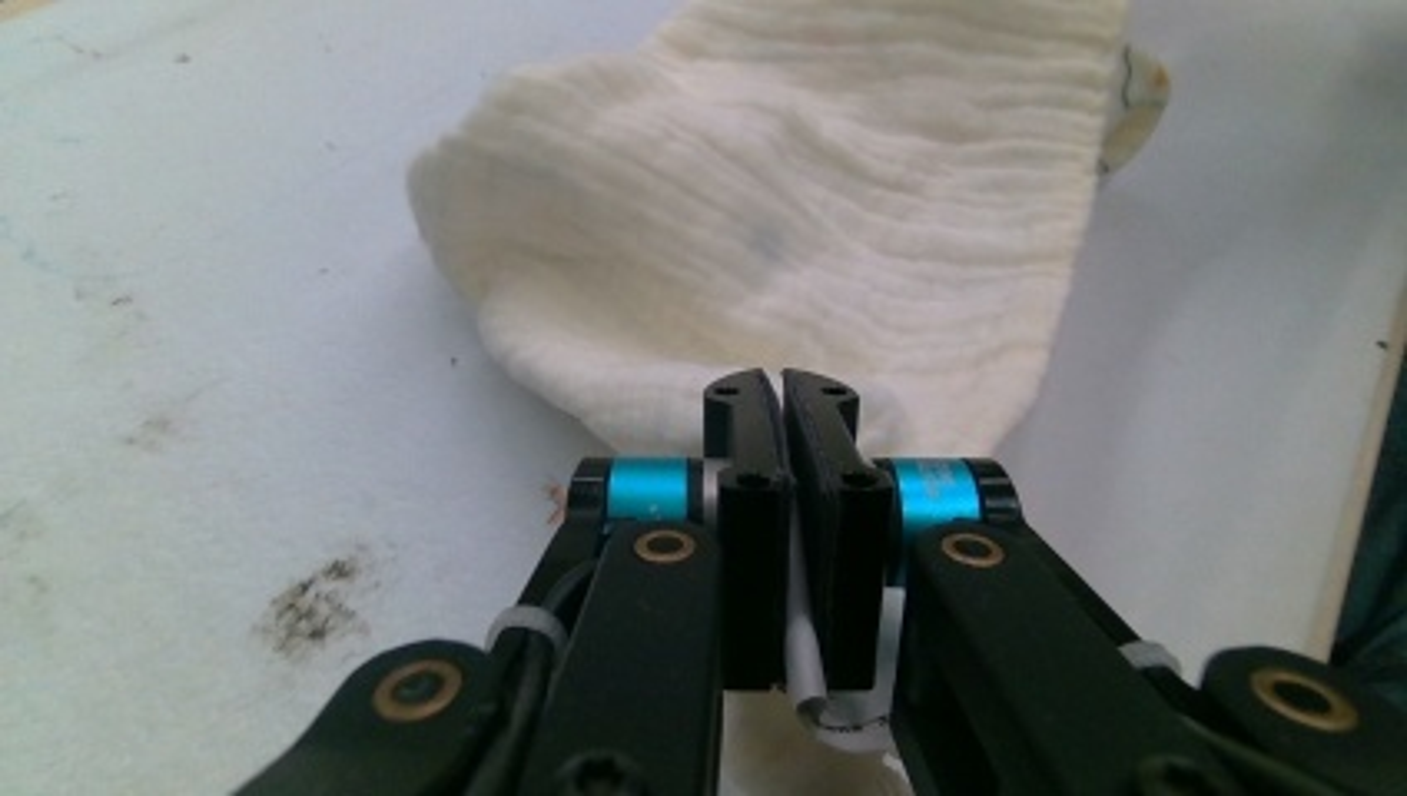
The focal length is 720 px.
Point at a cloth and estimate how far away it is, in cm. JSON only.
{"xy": [781, 213], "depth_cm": 16.9}
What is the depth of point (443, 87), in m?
0.28
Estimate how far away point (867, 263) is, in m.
0.17
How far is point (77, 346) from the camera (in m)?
0.20
